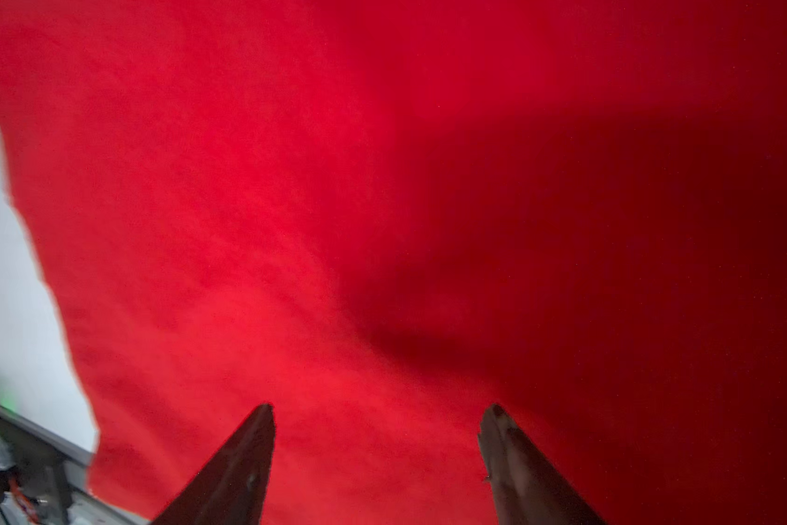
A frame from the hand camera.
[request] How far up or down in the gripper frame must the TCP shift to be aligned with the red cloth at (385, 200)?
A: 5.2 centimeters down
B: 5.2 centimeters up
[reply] B: 5.2 centimeters up
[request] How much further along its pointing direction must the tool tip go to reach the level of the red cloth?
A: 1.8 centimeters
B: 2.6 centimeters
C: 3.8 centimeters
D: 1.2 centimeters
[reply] C: 3.8 centimeters
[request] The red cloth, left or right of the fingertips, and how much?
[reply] 0.4 centimeters to the right
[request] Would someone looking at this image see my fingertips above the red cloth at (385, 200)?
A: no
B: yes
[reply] A: no
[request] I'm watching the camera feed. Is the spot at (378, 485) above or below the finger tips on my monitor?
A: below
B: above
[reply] A: below
